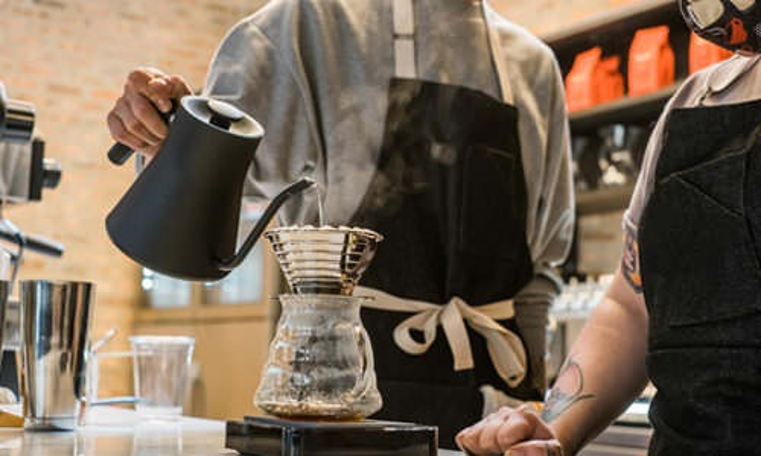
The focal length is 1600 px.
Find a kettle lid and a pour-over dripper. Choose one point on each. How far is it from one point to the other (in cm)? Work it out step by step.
Kettle lid: at (222, 116), depth ≈ 159.0 cm
Pour-over dripper: at (323, 257), depth ≈ 149.7 cm
Offset across the image ≈ 17.3 cm
Depth offset = 159.0 - 149.7 = 9.3 cm
Total distance = sqrt(offset across the image^2 + depth offset^2) = sqrt(17.3^2 + 9.3^2) = 19.6 cm
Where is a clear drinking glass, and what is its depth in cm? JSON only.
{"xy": [162, 374], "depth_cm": 196.8}
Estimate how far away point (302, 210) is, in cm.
226.8
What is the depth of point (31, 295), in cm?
176.6
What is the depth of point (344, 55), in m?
2.334
